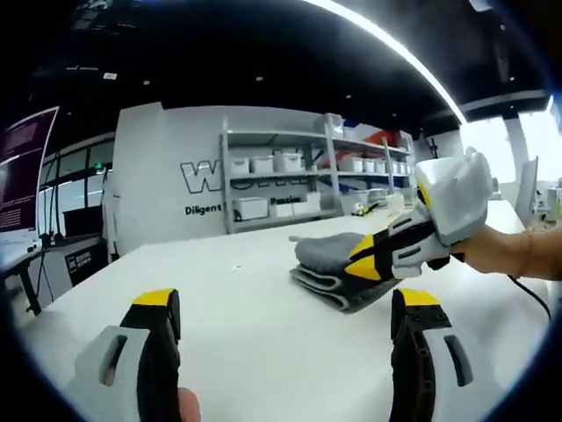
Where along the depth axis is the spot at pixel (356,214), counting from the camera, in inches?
approx. 48.9 in

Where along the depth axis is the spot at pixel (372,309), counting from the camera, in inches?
approx. 7.7 in

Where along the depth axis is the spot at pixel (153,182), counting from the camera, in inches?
approx. 82.8 in

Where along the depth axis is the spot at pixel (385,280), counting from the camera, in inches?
approx. 6.8 in

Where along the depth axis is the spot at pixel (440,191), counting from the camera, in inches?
approx. 4.3 in

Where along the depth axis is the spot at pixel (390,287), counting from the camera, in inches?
approx. 9.3 in

